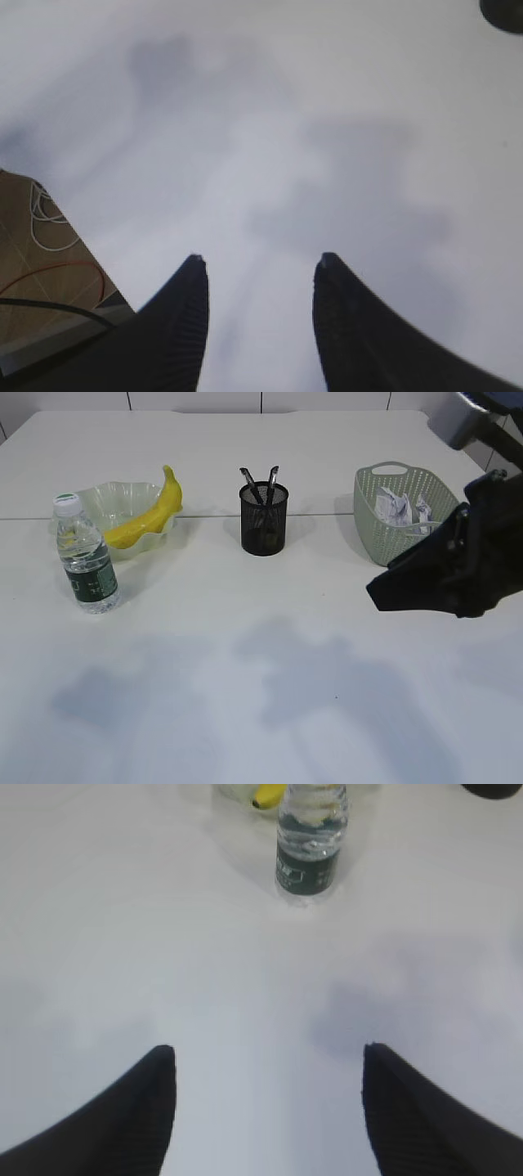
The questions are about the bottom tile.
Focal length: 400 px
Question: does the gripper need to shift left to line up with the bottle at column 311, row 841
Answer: no

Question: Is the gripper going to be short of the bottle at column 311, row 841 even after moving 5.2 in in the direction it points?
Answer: yes

